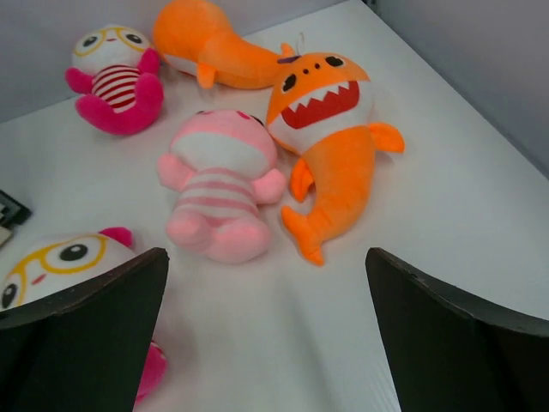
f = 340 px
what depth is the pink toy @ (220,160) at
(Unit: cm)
34 cm.
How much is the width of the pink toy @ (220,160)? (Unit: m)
0.11 m.
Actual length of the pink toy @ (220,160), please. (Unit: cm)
16 cm.
